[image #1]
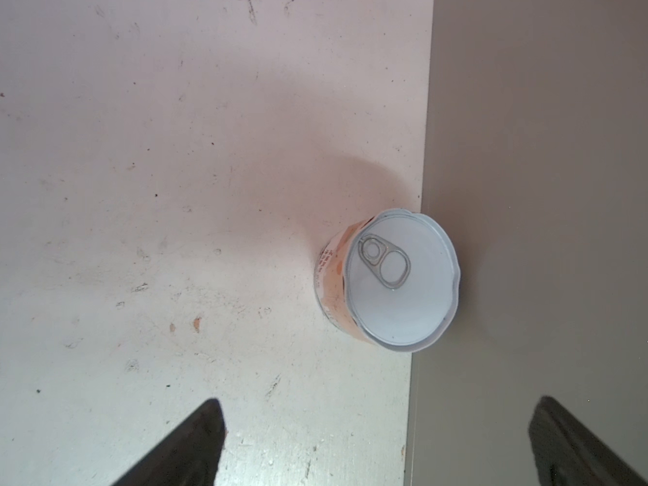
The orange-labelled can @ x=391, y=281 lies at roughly 178 mm from the camera.
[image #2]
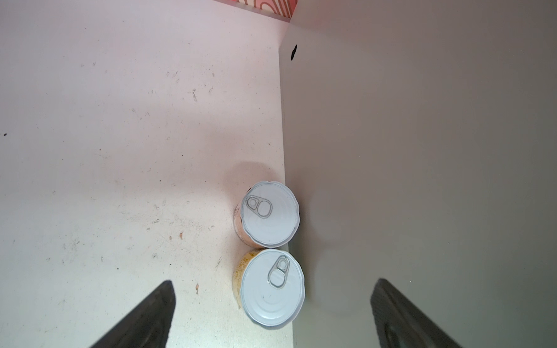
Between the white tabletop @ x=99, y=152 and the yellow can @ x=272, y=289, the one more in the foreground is the yellow can.
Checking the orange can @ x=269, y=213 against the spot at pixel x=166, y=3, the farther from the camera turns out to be the spot at pixel x=166, y=3.
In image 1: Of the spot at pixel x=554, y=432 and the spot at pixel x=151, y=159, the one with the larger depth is the spot at pixel x=151, y=159.
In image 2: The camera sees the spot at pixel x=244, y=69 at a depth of 378 mm.
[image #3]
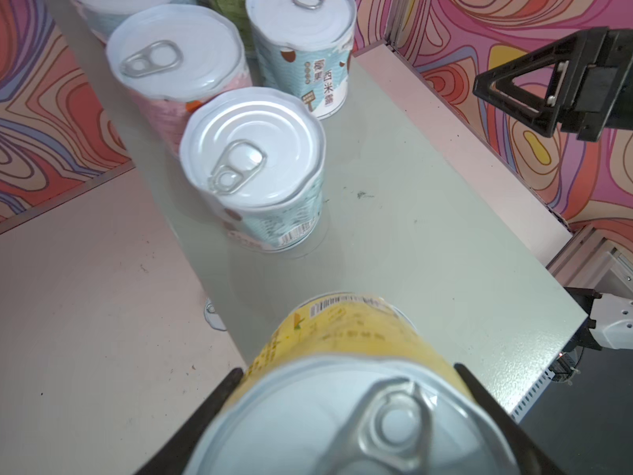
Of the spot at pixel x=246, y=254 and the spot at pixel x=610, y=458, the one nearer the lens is the spot at pixel x=246, y=254.
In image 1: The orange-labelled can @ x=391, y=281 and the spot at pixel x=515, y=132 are 109 mm apart.
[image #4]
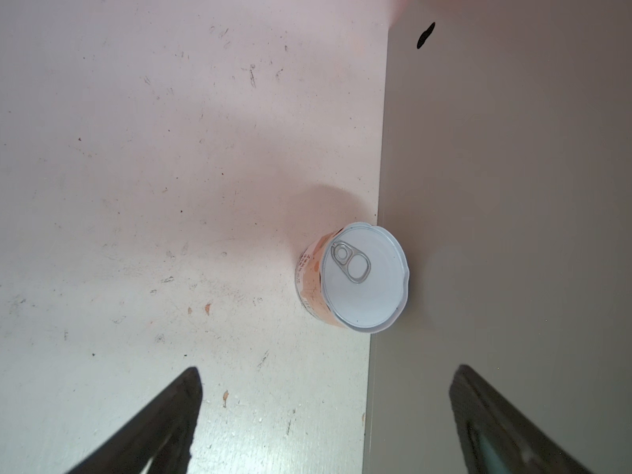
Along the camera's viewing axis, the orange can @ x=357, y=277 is 192 mm out.
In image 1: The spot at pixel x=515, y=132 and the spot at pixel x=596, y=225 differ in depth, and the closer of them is the spot at pixel x=596, y=225.
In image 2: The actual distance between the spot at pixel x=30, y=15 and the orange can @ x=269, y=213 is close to 421 mm.
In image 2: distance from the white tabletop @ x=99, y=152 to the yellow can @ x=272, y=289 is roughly 268 mm
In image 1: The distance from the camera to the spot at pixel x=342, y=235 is 220 mm.
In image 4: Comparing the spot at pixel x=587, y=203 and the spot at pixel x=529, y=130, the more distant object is the spot at pixel x=529, y=130.
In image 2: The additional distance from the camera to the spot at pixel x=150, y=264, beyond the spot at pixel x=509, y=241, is 152 mm.
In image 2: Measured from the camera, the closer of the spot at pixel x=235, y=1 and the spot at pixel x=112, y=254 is the spot at pixel x=112, y=254.
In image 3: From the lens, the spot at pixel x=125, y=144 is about 220 mm away.
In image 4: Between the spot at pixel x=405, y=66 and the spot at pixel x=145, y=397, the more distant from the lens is the spot at pixel x=405, y=66.
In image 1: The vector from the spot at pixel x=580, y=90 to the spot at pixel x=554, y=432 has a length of 146 mm.
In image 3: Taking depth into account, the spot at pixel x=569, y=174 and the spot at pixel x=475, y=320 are 658 mm apart.
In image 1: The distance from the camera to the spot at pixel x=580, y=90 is 138 mm.
